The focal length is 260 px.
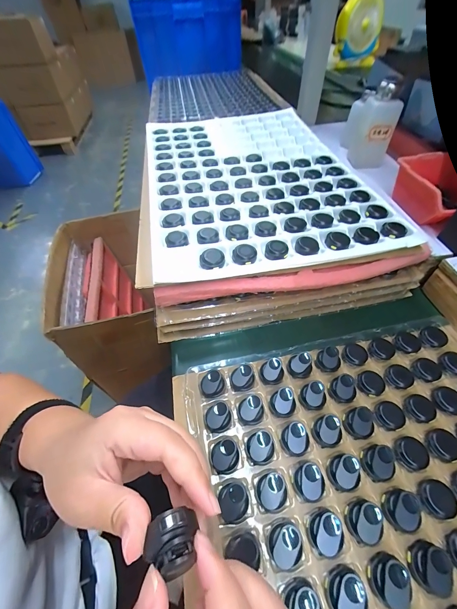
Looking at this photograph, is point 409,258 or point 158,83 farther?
point 158,83

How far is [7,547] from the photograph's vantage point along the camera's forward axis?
189 millimetres

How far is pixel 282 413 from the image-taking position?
0.28m

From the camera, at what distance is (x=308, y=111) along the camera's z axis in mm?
606

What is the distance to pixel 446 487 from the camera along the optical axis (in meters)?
0.24

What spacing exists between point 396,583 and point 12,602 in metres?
0.28

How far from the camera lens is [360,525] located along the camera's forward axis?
219mm

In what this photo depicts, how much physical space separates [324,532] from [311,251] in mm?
281

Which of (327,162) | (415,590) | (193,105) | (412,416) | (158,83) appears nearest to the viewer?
(415,590)

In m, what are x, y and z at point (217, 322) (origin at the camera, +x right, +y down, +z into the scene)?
(-0.015, 0.024, 0.352)

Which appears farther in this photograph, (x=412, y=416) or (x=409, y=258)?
(x=409, y=258)

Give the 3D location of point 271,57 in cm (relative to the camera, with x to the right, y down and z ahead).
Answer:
(25.2, -146.4, 153.6)

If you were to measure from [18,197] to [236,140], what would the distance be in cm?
223.0

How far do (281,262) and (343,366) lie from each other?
147 millimetres

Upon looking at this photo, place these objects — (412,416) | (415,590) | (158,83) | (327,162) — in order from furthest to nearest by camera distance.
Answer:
1. (158,83)
2. (327,162)
3. (412,416)
4. (415,590)

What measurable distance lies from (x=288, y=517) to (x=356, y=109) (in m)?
0.64

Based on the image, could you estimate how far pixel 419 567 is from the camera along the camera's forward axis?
206mm

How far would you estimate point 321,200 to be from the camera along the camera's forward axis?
1.304 feet

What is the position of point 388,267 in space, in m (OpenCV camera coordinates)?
(0.210, -0.048, 0.342)

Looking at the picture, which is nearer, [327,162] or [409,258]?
[409,258]

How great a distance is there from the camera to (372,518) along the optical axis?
0.22 meters

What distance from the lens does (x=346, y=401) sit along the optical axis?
0.29 m

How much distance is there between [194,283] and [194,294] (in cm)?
1.4
